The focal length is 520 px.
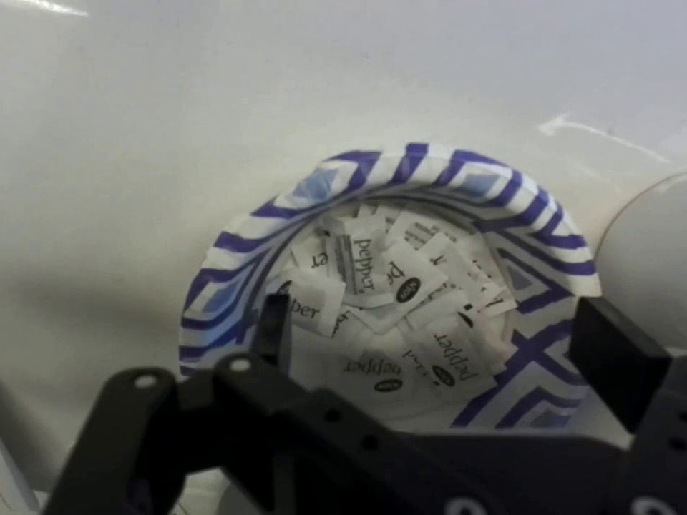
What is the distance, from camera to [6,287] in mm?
201

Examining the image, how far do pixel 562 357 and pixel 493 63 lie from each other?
10.9cm

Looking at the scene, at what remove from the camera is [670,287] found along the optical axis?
16.5 centimetres

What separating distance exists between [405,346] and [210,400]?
0.121m

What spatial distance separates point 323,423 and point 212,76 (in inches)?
5.21

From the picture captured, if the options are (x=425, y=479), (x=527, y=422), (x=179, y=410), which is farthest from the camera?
(x=527, y=422)

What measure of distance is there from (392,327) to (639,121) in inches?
4.72

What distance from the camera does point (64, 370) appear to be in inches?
8.55

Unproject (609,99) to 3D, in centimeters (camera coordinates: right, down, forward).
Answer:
(9.6, -5.7, 19.2)

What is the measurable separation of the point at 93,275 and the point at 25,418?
79 mm

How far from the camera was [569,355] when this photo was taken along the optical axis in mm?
163

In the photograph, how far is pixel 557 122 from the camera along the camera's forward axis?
0.636 ft

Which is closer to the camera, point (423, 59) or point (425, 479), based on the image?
point (425, 479)

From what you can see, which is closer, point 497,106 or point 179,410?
point 179,410

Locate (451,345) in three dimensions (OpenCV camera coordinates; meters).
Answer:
(0.043, 0.035, 0.212)

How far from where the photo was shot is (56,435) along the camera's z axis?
230 millimetres

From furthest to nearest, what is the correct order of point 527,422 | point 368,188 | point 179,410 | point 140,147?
point 527,422
point 140,147
point 368,188
point 179,410

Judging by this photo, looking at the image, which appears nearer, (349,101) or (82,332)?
(349,101)

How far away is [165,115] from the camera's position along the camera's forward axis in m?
0.181

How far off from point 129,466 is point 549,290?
0.152 meters

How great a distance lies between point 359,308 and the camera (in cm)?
20.9

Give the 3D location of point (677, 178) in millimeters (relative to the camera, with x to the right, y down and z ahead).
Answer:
(127, -30, 203)

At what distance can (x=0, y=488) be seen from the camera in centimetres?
19.8
